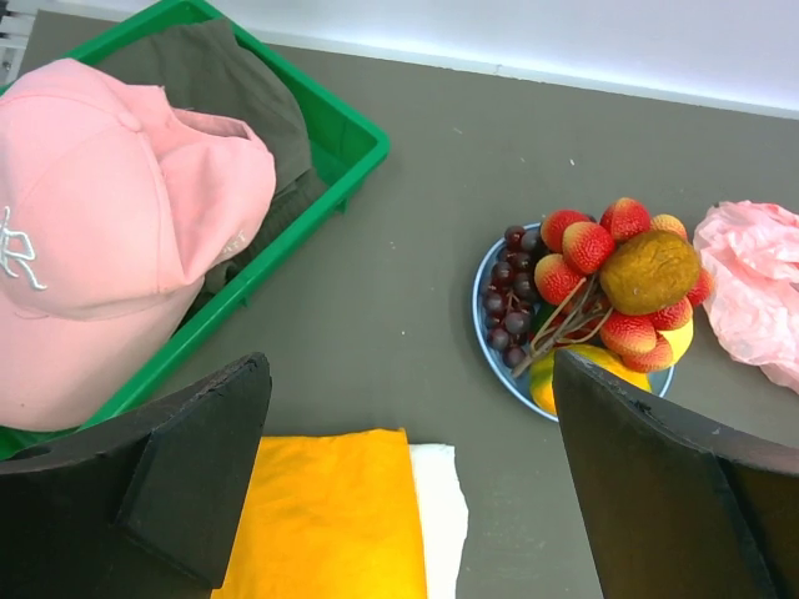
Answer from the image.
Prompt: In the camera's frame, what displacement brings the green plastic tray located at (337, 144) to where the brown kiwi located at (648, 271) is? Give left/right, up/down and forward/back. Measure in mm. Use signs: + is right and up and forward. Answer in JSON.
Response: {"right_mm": 230, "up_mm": -128, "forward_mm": -130}

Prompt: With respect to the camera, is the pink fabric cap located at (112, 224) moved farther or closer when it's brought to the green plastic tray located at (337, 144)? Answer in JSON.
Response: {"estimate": "farther"}

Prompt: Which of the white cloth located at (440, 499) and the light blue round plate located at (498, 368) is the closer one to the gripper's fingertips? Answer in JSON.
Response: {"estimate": "white cloth"}

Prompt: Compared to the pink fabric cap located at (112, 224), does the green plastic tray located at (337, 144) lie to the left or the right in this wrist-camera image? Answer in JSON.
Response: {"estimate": "right"}

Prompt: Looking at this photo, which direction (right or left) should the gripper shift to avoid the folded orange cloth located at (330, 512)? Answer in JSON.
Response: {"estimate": "right"}

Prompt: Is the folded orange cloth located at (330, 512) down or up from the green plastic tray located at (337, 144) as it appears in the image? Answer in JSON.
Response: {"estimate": "down"}

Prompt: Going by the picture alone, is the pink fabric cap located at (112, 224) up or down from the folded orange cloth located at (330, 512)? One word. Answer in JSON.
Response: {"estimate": "up"}

